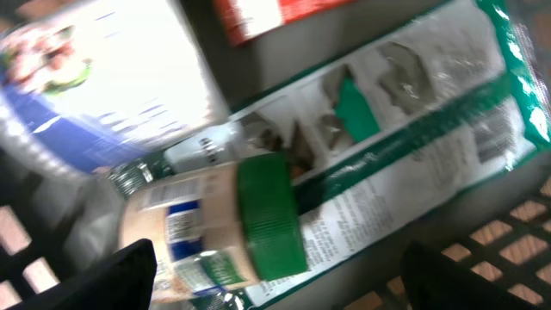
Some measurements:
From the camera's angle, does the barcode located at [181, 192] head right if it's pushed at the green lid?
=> yes
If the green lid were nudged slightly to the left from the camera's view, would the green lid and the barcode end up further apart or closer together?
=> closer together
